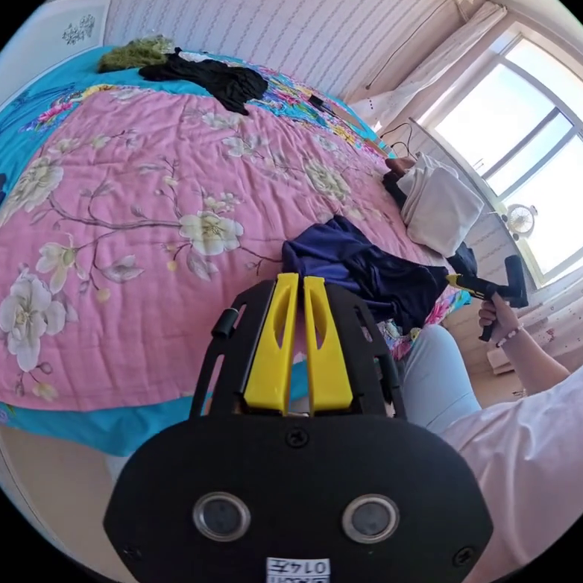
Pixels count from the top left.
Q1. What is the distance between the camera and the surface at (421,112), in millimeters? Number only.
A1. 1498

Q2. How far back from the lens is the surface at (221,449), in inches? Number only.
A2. 1.8

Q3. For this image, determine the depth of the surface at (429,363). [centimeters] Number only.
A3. 48.7

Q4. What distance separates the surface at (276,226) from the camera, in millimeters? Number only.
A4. 419

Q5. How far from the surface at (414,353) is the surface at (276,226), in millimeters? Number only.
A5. 537

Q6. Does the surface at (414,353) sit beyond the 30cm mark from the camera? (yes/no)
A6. yes

